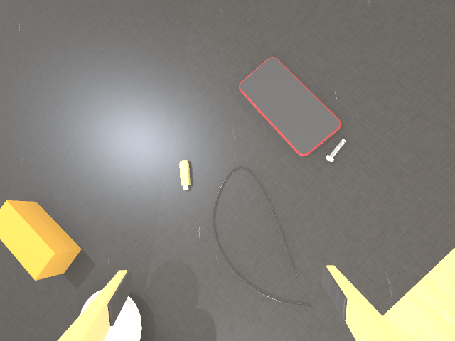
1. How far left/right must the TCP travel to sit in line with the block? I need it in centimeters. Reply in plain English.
Something like 28.4 centimeters left.
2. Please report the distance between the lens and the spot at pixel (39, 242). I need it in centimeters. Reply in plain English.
The camera is 40.5 centimeters from the spot at pixel (39, 242).
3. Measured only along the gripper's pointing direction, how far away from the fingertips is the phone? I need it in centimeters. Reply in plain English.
About 27.2 centimeters along the axis.
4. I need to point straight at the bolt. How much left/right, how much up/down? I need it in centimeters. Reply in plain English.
The offset is 15.3 centimeters right and 3.5 centimeters up.
